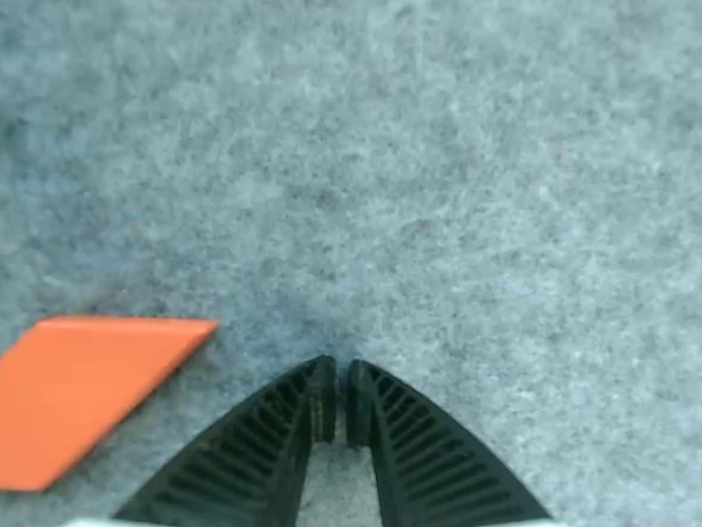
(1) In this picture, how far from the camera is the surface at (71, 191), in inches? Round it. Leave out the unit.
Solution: 4
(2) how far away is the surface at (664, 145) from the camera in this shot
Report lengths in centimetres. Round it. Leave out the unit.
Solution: 11
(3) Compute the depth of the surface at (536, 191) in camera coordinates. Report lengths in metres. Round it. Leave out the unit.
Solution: 0.11
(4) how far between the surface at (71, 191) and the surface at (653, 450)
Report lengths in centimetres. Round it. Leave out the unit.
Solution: 14
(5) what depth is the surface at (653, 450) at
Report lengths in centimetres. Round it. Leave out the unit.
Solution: 11
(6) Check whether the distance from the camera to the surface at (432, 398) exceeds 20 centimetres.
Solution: No.
